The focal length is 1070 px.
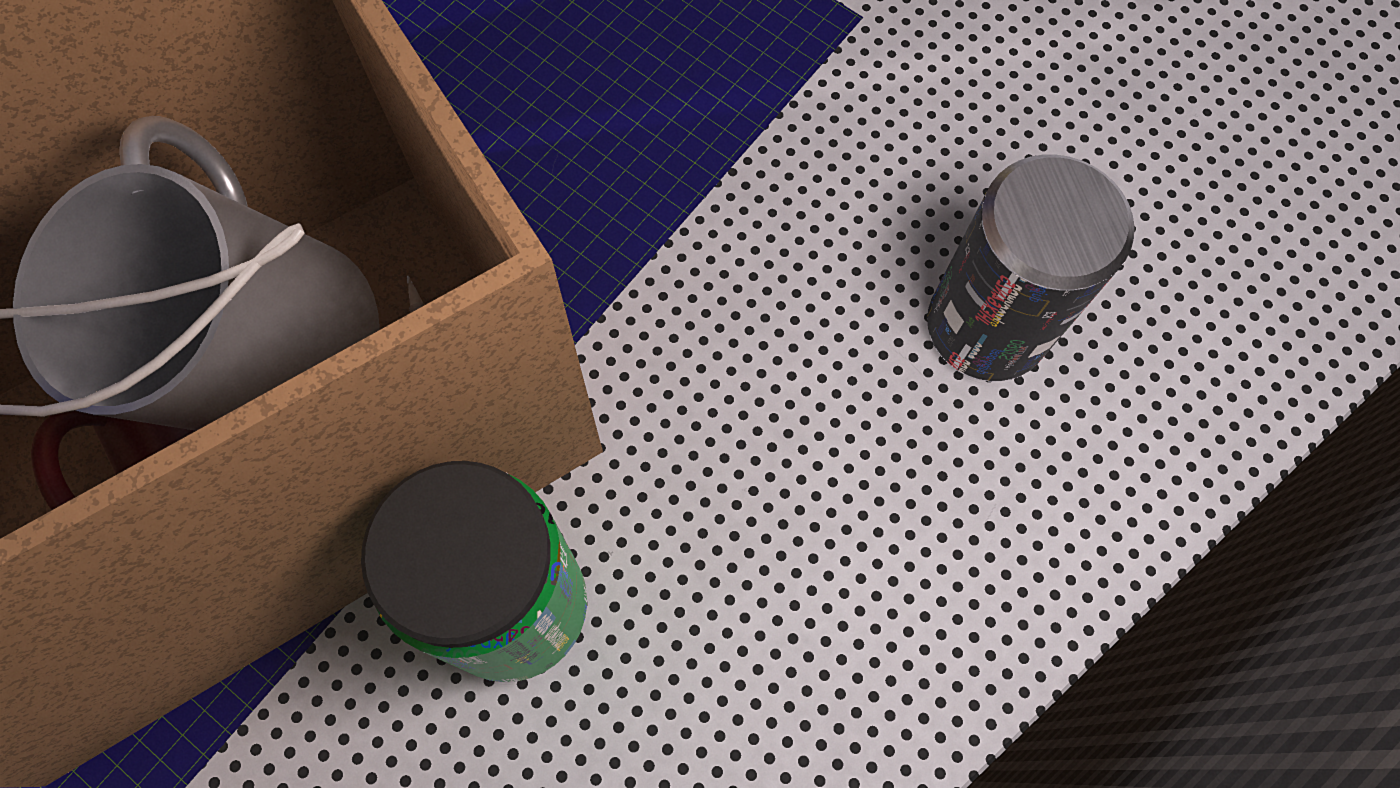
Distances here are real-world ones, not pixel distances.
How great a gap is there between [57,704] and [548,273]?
26.9 centimetres

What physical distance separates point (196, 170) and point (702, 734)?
0.355 m

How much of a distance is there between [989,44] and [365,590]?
1.529 feet

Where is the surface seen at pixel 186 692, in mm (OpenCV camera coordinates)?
(-238, 138, 498)

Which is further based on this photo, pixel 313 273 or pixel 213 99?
pixel 213 99

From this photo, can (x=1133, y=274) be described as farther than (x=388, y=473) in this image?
Yes

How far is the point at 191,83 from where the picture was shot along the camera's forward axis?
45.7cm

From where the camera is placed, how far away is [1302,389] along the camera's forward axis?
56.8cm

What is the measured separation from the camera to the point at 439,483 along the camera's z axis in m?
0.402

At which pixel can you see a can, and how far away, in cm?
(1029, 265), 45.5 cm

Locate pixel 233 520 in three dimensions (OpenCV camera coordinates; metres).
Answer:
(-0.162, 0.044, 0.373)

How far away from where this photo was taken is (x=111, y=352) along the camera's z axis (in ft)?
1.395

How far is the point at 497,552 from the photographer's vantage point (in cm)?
39.4

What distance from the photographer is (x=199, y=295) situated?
0.472 metres

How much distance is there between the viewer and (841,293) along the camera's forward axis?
22.98 inches

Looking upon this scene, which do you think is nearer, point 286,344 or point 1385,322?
point 286,344

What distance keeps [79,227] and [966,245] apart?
1.200 ft

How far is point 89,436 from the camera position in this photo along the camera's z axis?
1.802ft
